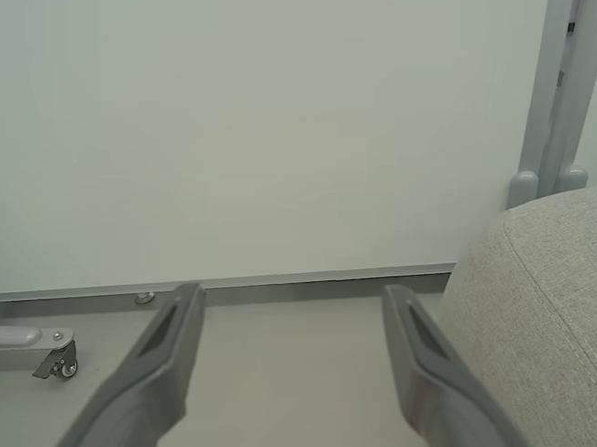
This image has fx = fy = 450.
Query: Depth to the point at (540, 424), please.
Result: 27.3 centimetres
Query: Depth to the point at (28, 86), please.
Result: 61.9 centimetres
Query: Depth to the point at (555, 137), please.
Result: 65.1 centimetres
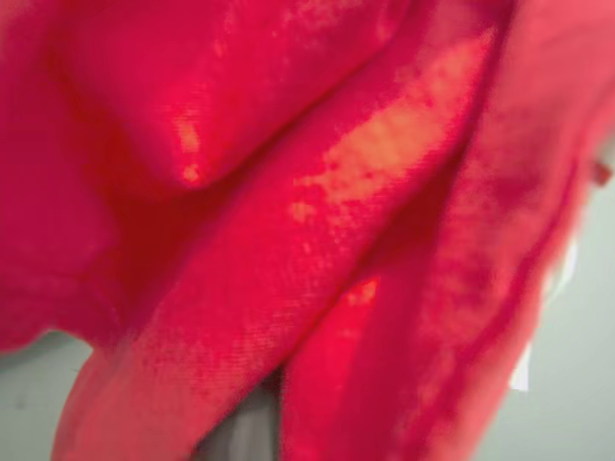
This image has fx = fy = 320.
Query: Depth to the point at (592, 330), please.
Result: 47.1 centimetres
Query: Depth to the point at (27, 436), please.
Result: 46.9 centimetres
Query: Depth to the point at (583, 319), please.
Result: 47.4 centimetres
